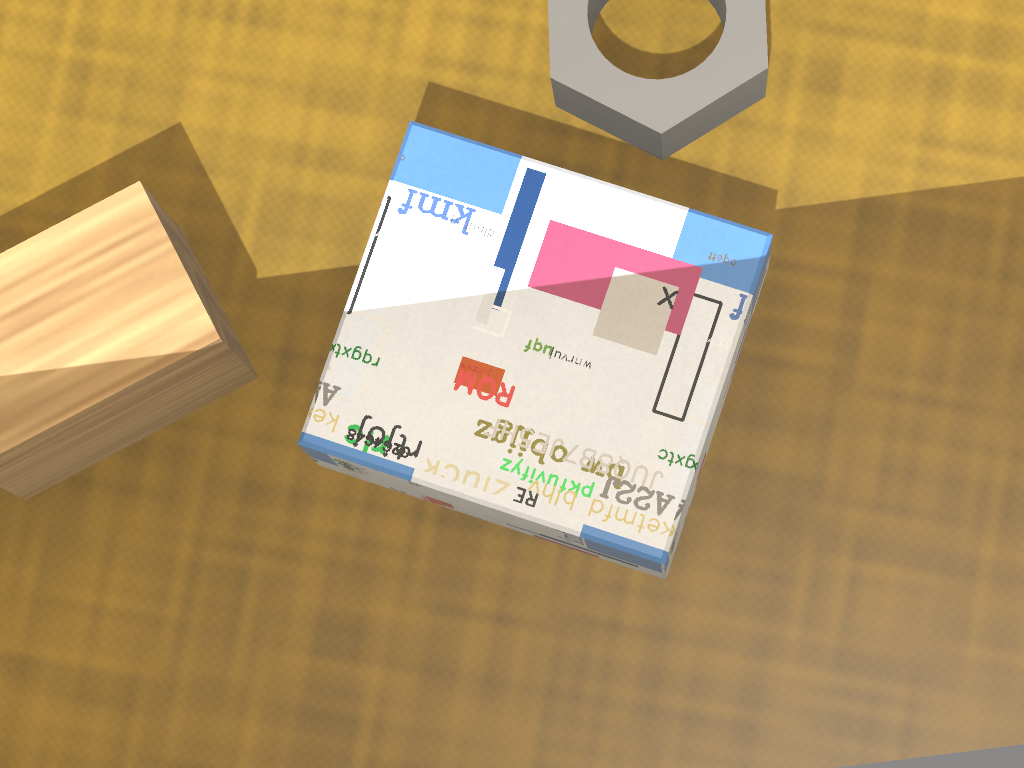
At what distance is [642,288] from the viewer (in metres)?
0.48

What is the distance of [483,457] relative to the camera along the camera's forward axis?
477 mm

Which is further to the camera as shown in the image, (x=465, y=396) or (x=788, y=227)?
(x=788, y=227)

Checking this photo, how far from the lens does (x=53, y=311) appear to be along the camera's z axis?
0.47 m

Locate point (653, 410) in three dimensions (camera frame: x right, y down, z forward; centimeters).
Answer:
(2.4, 0.4, 47.7)

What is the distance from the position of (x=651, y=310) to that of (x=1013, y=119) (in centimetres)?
8.3

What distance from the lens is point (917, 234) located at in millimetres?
510

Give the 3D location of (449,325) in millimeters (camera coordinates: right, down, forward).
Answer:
(-11, -10, 481)

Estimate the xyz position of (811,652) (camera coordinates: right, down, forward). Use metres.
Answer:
(0.053, 0.048, 0.499)

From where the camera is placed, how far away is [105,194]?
0.52 m

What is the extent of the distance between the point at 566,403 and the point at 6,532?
10.9 cm

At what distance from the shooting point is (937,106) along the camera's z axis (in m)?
0.51

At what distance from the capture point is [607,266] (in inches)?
18.94

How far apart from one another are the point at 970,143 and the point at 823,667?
99 mm

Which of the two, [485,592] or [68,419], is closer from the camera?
[68,419]

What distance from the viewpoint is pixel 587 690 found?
0.50 meters

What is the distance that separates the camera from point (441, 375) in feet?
1.57

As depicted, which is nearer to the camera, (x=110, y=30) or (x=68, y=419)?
(x=68, y=419)

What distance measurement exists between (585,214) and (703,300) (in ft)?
0.08

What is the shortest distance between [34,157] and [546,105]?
0.314 feet

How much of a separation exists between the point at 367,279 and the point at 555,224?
0.03 meters
